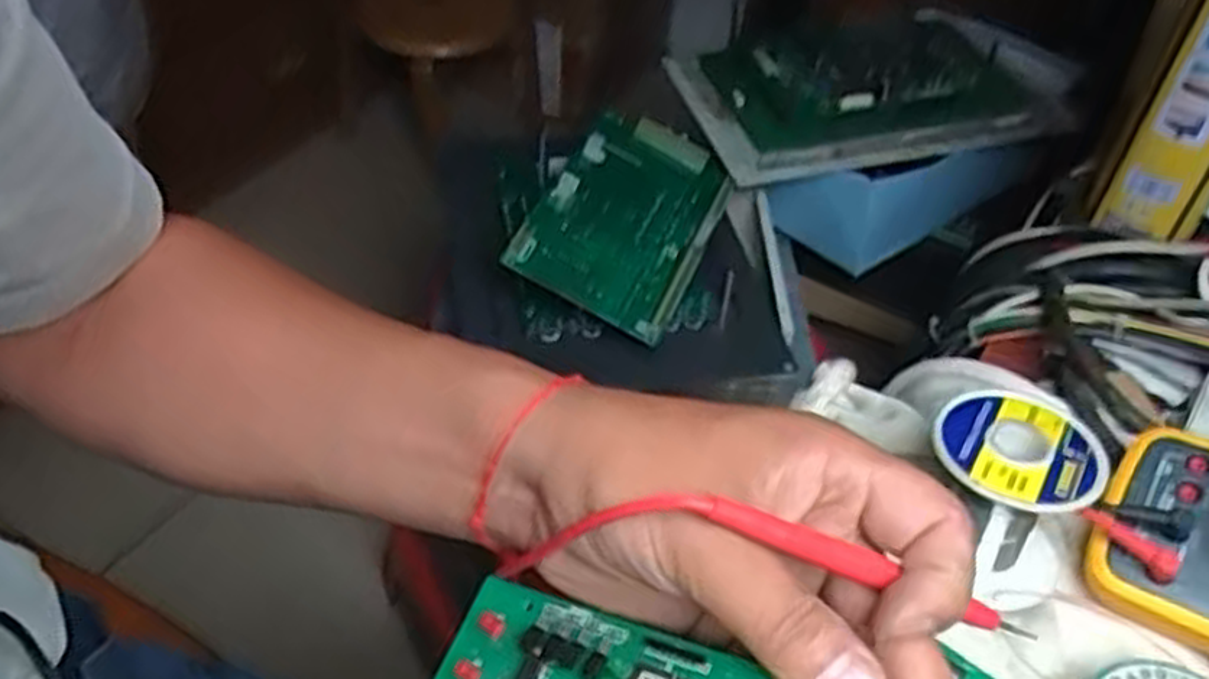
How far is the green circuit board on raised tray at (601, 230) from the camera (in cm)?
73.9
